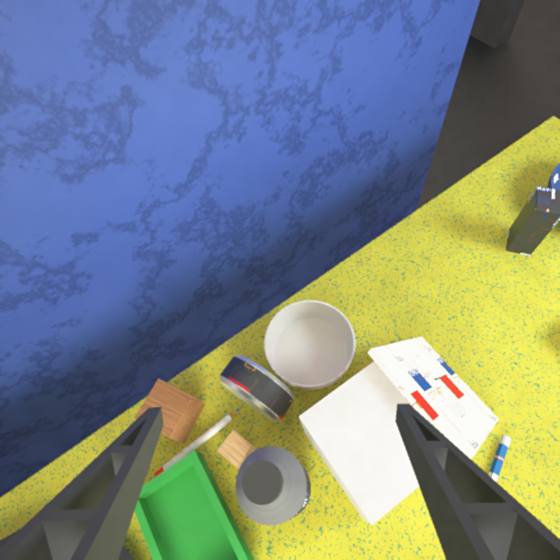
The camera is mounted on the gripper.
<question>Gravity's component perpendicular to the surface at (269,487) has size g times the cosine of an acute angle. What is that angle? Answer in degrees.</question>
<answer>Around 0 degrees</answer>
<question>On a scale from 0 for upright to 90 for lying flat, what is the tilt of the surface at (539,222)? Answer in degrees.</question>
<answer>Around 0 degrees</answer>
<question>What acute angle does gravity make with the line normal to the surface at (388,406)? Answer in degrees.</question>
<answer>Around 0 degrees</answer>
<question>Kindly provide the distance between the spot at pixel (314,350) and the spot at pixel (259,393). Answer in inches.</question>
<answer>Around 4.7in</answer>
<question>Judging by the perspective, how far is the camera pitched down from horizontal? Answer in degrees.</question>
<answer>Around 61 degrees</answer>
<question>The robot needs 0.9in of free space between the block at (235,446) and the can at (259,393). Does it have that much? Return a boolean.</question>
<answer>True</answer>
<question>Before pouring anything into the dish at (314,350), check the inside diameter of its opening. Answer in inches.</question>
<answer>Around 4.1in</answer>
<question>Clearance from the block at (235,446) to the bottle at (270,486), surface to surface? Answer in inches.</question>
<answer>Around 0.8in</answer>
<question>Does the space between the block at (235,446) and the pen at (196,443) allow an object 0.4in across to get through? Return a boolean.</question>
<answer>True</answer>
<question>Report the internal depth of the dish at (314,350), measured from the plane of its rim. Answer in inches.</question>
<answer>Around 1.4in</answer>
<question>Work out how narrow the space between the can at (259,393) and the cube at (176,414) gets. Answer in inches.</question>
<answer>Around 1.3in</answer>
